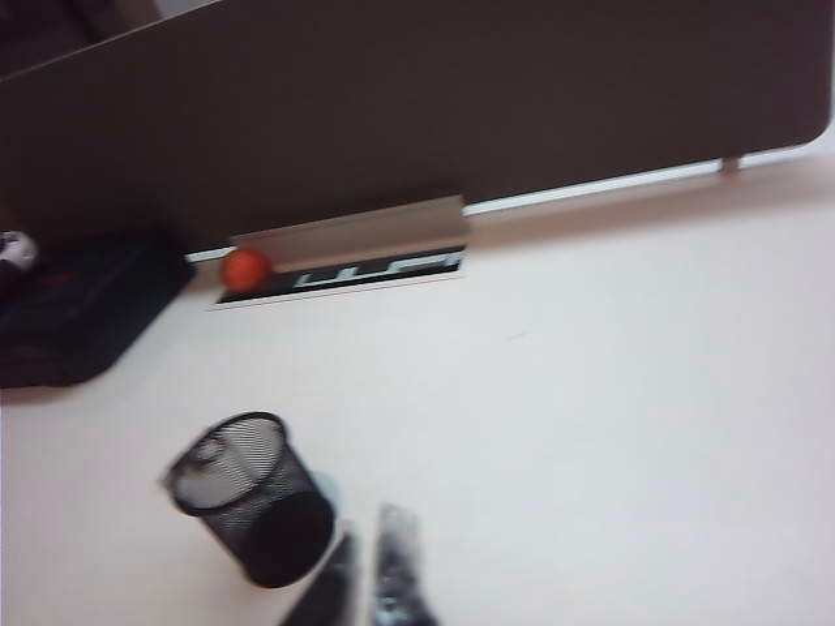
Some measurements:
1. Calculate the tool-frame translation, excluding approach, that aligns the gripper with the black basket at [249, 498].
You'd move 11.3 centimetres left and 23.4 centimetres down.
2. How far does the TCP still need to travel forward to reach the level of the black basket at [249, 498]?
Estimated 20.9 centimetres.
